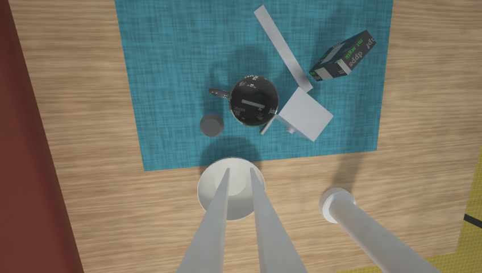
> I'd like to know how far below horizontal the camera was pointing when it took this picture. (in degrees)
~77 deg.
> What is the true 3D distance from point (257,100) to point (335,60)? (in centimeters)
~16 centimetres.
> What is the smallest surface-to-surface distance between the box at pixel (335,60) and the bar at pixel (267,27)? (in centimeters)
~1 centimetre.
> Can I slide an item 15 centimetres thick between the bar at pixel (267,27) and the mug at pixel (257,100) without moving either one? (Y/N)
N.
